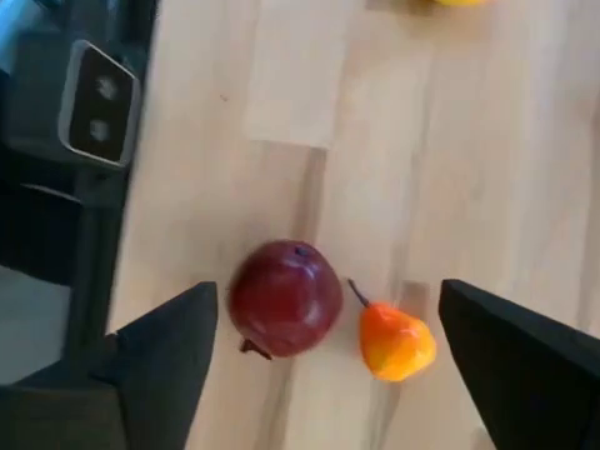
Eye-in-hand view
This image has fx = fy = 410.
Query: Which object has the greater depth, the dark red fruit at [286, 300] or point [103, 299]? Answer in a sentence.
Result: In this photo, of the dark red fruit at [286, 300] and point [103, 299], the more distant one is point [103, 299].
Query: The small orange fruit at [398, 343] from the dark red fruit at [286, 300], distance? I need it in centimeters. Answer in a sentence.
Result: Taking depth into account, the small orange fruit at [398, 343] and the dark red fruit at [286, 300] are 5.2 cm apart.
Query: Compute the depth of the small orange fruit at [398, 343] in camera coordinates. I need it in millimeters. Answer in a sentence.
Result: The distance from the camera to the small orange fruit at [398, 343] is 165 mm.
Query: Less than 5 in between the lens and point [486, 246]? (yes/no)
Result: no
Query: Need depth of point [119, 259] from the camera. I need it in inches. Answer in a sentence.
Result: From the viewpoint of this photo, point [119, 259] is 7.7 in away.
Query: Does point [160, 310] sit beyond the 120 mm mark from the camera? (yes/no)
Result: no
